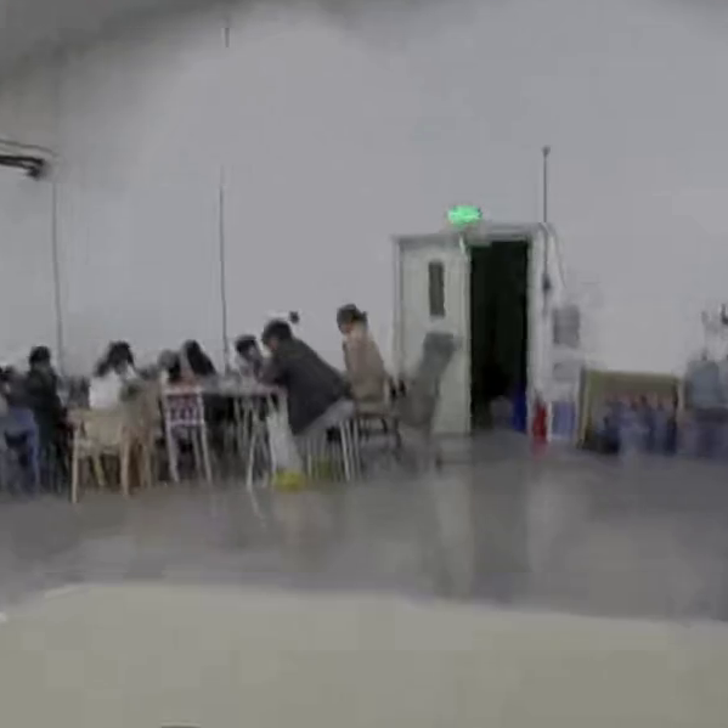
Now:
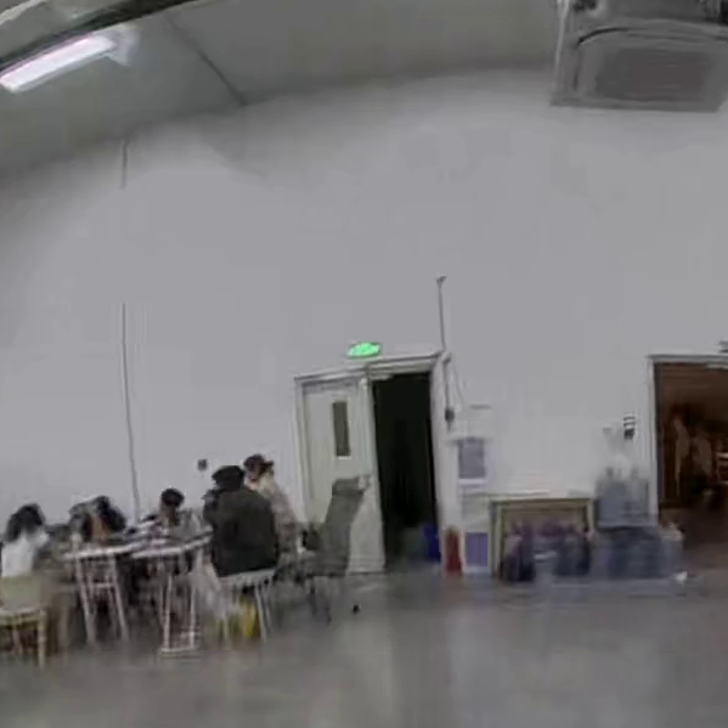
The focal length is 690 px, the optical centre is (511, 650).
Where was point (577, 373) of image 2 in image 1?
[679, 256]
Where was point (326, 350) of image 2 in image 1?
[425, 215]
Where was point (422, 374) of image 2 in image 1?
[521, 244]
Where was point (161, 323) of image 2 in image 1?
[260, 180]
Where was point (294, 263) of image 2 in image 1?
[399, 126]
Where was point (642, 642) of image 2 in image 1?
[720, 517]
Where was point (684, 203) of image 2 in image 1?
out of view
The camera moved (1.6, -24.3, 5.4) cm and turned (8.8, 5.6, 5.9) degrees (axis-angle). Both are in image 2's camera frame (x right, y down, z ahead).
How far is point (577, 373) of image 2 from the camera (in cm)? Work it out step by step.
Match in image 1: (679, 256)
Lens distortion: too large to triangulate
Depth by eye ≈ 637.6 cm
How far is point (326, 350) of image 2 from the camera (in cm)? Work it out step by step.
Match in image 1: (425, 215)
Lens distortion: too large to triangulate
Depth by eye ≈ 629.3 cm
